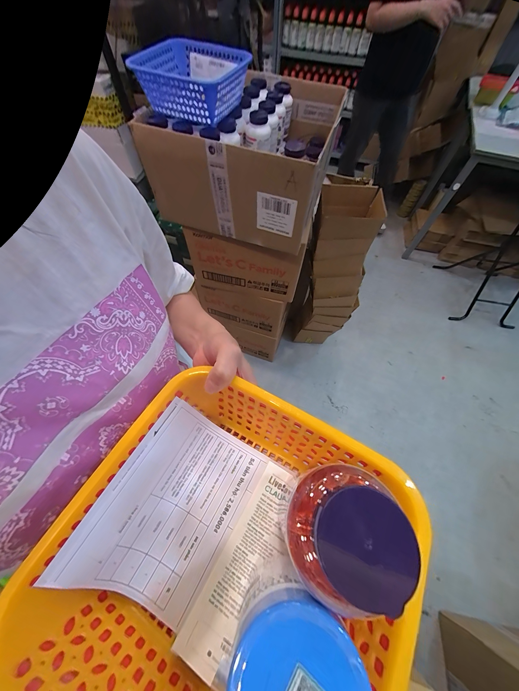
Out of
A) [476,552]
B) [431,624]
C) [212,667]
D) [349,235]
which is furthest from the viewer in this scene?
[476,552]

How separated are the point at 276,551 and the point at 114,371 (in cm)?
20.5

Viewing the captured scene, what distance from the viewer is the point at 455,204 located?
1.993 metres

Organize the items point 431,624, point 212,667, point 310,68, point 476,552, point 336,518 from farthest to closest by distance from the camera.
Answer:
point 310,68
point 476,552
point 431,624
point 212,667
point 336,518

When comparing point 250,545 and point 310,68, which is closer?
point 250,545

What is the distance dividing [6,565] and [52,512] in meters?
0.054

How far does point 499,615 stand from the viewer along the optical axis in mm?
989

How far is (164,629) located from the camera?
0.193 meters

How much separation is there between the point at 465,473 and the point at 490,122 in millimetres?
2199

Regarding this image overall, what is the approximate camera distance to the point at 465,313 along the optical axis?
1.714 m

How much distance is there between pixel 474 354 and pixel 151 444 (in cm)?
204.0

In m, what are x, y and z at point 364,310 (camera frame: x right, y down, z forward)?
(0.758, -0.251, 1.735)

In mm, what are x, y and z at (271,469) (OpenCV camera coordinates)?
(12, 119, 230)

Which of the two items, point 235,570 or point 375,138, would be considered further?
point 375,138

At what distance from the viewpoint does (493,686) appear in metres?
0.738

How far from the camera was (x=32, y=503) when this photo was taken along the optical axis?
182 millimetres

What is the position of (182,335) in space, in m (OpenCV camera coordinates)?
(-0.097, -0.013, 0.302)

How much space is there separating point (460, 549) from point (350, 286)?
1296mm

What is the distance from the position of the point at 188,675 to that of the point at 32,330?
0.276 meters

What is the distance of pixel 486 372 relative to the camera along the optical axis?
1.536m

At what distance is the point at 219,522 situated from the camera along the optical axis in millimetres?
224

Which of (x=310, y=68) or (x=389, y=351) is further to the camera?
(x=310, y=68)

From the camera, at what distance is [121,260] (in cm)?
21.2
